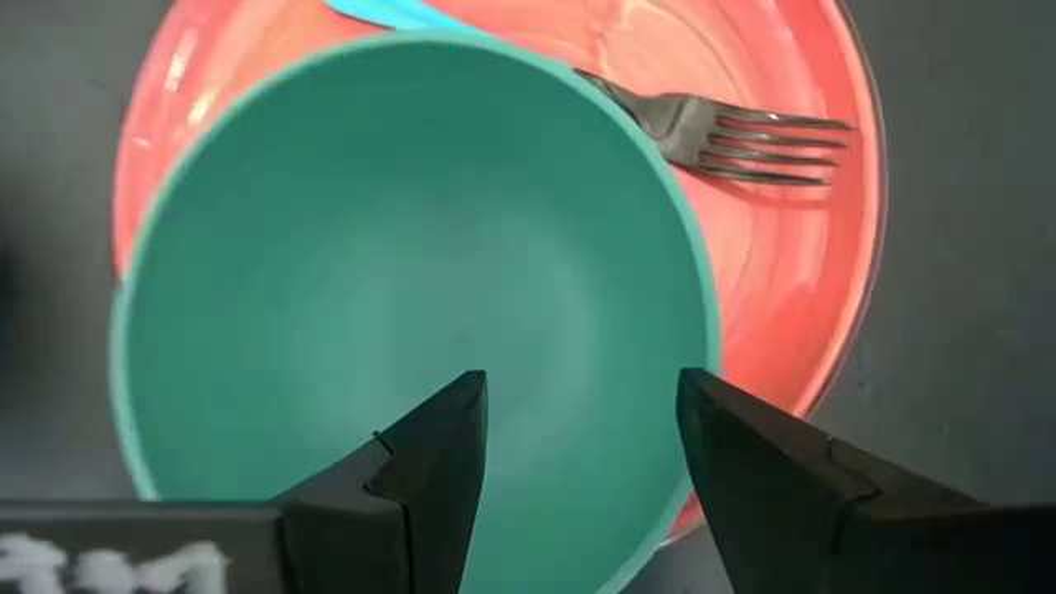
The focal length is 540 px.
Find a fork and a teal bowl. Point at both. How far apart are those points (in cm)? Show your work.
Fork: pixel (690, 122), depth ~ 18.0 cm
Teal bowl: pixel (423, 225), depth ~ 17.7 cm
Difference in the image plane ~ 9.6 cm
Depth difference = 18.0 - 17.7 = 0.3 cm
Distance = sqrt(difference in the image plane**2 + depth difference**2) = sqrt(9.6**2 + 0.3**2) = 9.6 cm
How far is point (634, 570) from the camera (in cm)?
11.3
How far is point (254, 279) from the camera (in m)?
0.162
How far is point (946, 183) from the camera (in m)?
0.179
